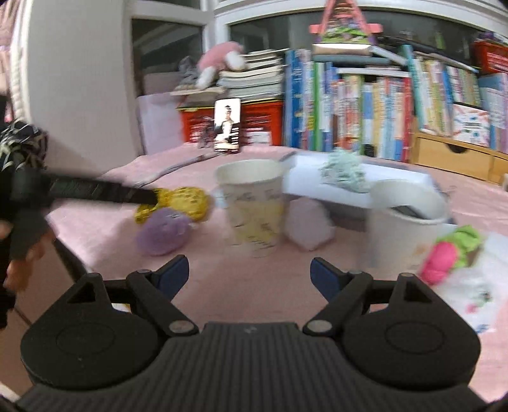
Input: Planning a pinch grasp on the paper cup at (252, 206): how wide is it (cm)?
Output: About 5.8 centimetres.
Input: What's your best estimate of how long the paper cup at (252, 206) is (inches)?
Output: About 3.9 inches.
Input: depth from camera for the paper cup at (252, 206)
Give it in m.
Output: About 0.214 metres.
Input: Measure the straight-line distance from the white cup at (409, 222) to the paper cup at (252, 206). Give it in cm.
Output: About 13.3 centimetres.
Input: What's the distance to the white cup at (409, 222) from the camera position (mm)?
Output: About 133 millimetres.
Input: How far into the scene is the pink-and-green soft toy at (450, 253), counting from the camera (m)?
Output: About 0.151 metres.
